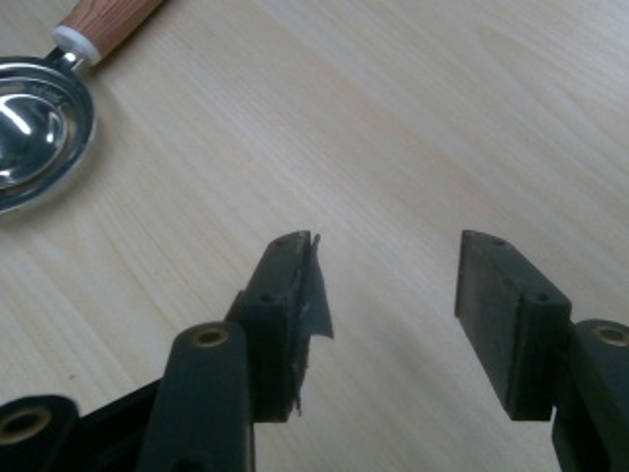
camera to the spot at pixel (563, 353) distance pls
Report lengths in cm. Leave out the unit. 6.8
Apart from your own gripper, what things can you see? A metal utensil with a handle, on a pale wood-grain surface
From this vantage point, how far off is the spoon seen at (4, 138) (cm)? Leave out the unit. 18.0
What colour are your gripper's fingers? Black
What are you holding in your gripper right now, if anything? I'm not holding anything; my jaws are open and empty.
